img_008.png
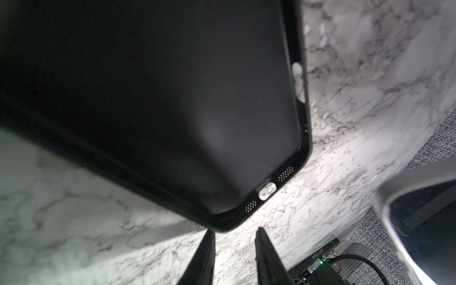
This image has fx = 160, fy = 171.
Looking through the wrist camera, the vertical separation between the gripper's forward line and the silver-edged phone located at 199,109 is 7.3 centimetres up.
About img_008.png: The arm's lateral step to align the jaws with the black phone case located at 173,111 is 2.0 centimetres left.
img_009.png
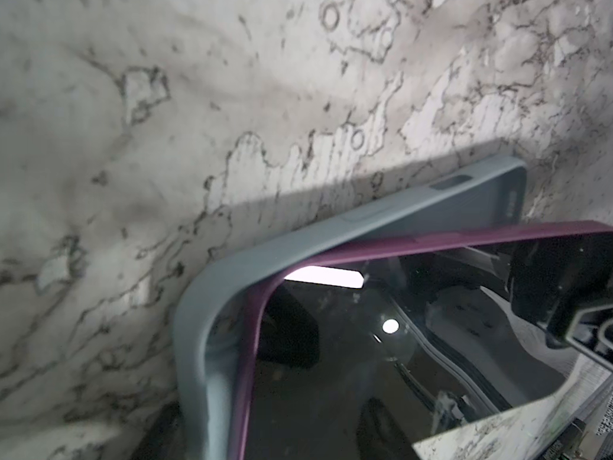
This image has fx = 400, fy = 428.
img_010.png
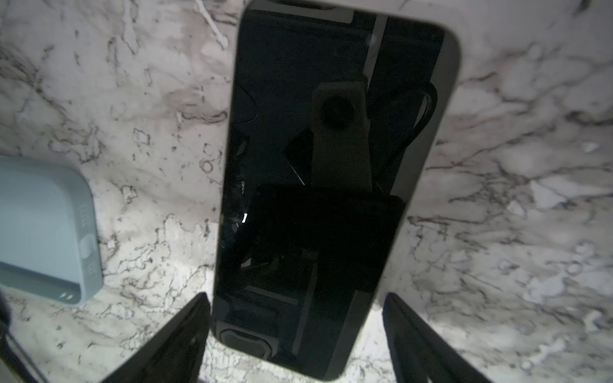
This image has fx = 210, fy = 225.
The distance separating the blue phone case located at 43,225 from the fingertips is 14.2 centimetres.
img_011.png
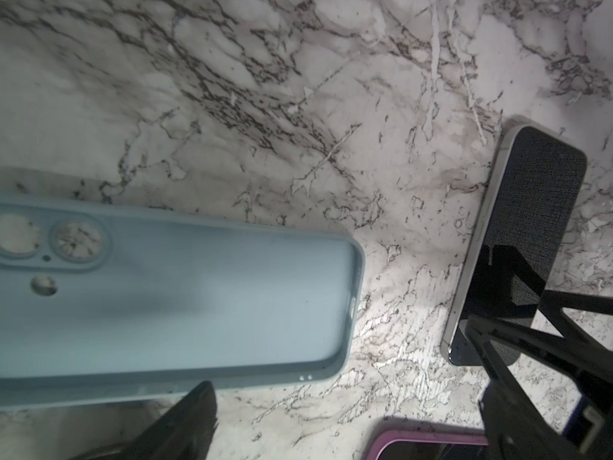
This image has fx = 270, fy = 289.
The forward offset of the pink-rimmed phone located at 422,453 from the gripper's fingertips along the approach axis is 4.2 centimetres.
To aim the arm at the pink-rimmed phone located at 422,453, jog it 5.2 centimetres right and 11.4 centimetres down.
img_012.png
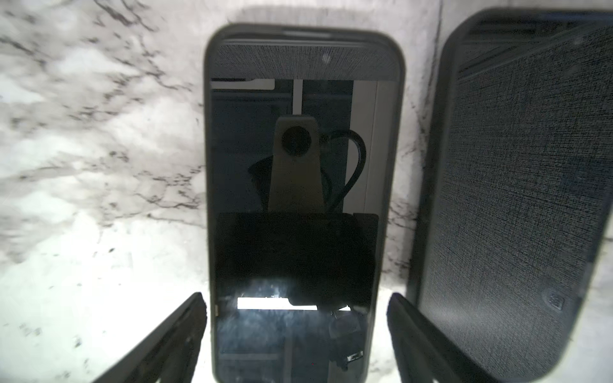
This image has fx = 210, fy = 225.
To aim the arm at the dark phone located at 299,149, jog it 0.2 centimetres right and 5.9 centimetres up.
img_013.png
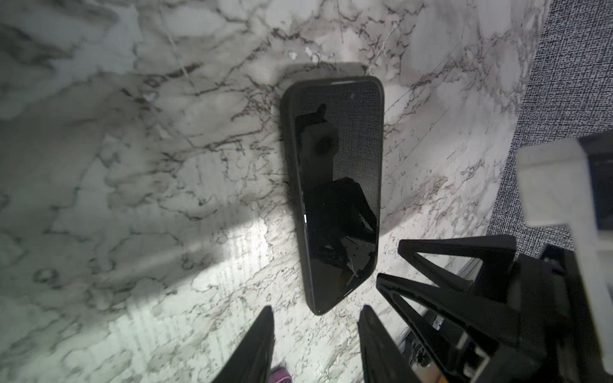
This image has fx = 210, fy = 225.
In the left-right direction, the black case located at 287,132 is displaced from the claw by 1.2 centimetres left.
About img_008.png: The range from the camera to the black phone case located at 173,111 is 5.4 centimetres.
